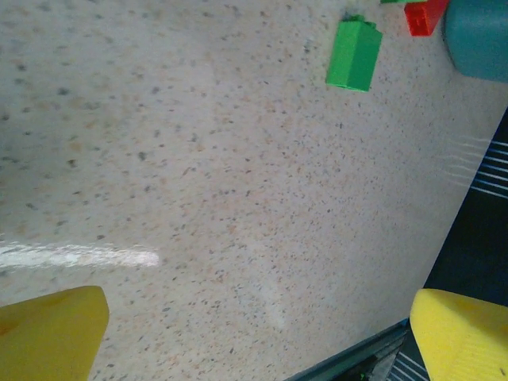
Is the red brick at (424, 16) leftward or rightward of the gripper? Tell me briefly. -> Right, no doubt.
Is the green brick at (355, 55) leftward or rightward of the gripper? Tell me briefly. -> Right, no doubt.
If we only count the gripper's forward direction, how far is the green brick at (355, 55) from the fingertips? Tell me briefly. -> 14.3cm.
